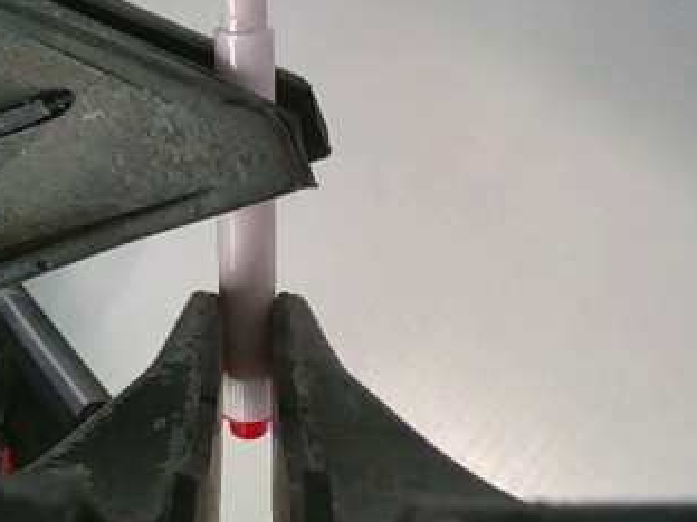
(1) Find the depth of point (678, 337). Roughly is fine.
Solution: Somewhere near 10 inches.
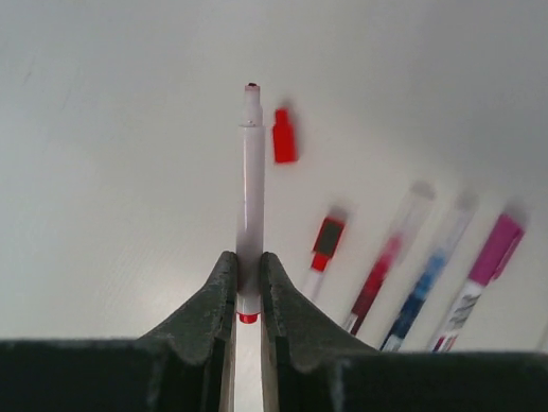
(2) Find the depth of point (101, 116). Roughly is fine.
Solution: Somewhere near 12 inches.
